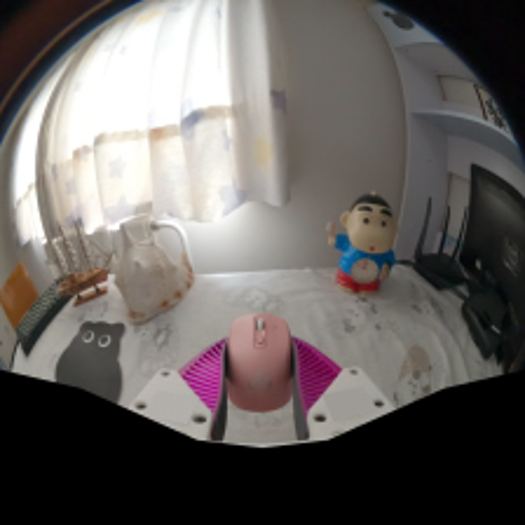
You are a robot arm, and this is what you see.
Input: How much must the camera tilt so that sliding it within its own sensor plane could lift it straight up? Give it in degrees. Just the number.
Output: 32
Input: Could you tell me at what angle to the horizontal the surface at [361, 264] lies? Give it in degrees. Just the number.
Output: 89
